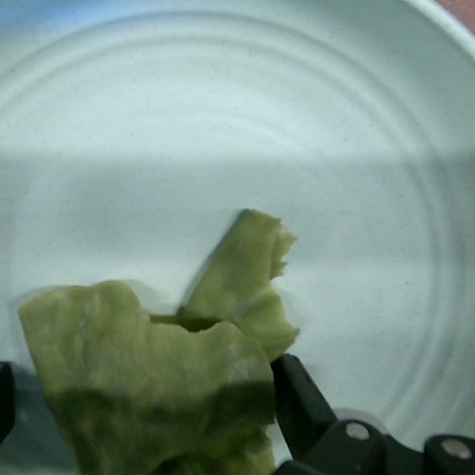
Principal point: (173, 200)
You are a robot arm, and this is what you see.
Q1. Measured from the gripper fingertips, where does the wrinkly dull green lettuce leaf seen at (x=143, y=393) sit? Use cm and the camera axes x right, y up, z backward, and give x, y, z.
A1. (0.3, 0.7, 4.4)

